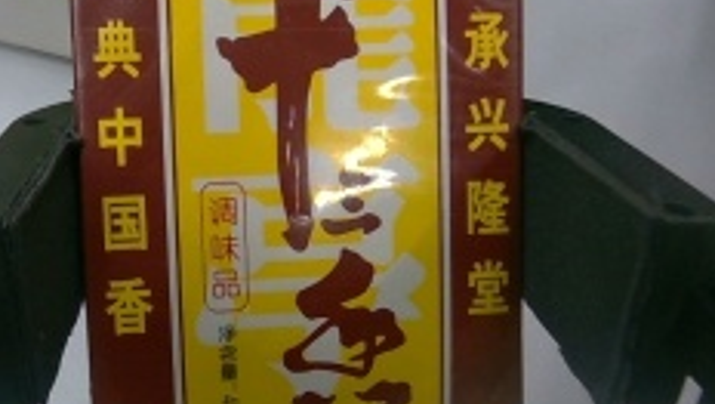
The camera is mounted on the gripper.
deeper object, the spot at 29,217 vs the spot at 439,303	The spot at 439,303
the spot at 263,38 depth from viewpoint	9.3 cm
camera-nearest of the spot at 411,214 and the spot at 23,189	The spot at 23,189
the spot at 137,158 distance from lens	9.0 cm
depth of the spot at 460,300	10.1 cm
